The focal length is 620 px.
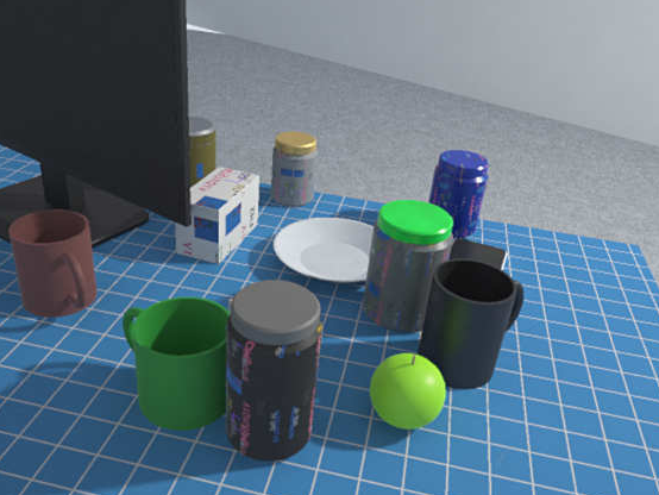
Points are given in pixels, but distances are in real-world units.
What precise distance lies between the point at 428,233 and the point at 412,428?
19.5 centimetres

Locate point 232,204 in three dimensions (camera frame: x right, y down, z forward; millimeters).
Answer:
(-122, -55, 784)

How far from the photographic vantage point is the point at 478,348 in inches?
23.71

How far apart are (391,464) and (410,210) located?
0.27 meters

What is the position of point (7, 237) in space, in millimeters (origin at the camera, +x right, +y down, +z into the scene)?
(-407, -13, 782)

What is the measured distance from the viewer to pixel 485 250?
0.86 meters

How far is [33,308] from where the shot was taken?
664mm

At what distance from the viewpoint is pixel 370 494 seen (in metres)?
0.51

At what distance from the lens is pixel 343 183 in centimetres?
278.8

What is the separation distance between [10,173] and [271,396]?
0.70 m

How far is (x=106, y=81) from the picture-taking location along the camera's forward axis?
68.5cm

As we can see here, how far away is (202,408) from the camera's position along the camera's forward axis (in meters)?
0.54

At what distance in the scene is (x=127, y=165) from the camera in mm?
721

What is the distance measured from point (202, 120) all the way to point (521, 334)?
539mm

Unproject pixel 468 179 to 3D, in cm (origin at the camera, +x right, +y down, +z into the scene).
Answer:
(19.0, -9.4, 85.6)

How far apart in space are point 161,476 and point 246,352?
135mm

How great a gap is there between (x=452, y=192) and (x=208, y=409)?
1.558ft

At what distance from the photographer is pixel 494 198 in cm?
279.8
